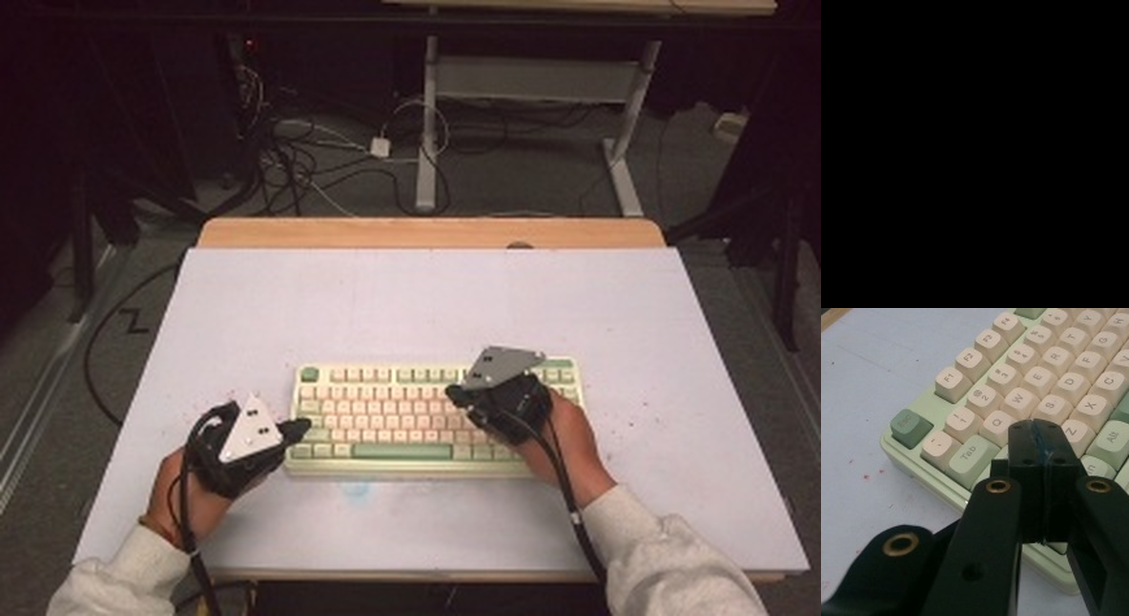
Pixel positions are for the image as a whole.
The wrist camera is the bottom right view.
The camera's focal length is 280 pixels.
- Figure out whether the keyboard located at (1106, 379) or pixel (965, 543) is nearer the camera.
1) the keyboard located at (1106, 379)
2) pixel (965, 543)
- 2)
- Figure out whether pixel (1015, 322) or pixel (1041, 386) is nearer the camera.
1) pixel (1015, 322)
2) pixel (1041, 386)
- 2)
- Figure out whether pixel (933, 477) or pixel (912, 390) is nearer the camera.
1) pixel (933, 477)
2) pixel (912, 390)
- 1)
